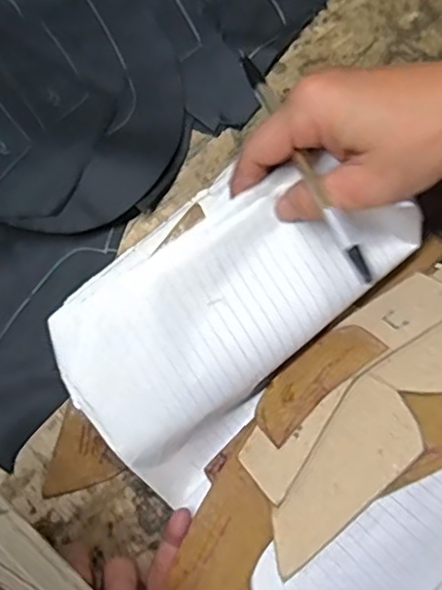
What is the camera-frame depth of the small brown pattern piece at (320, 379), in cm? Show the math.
Edges: (260, 428), (367, 331)
Real size across the view ~ 7.8 cm
Apparent size = sqrt((367 - 260)**2 + (428 - 331)**2) = 144 px
Focal length ~ 630 px
Depth = focal length * real size / apparent size = 630 * 7.8 / 144 = 34.1 cm
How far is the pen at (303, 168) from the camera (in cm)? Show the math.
Edges: (242, 56), (370, 284)
Real size across the view ~ 12.1 cm
Apparent size = sqrt((370 - 242)**2 + (284 - 56)**2) = 261 px
Depth = focal length * real size / apparent size = 630 * 12.1 / 261 = 29.2 cm
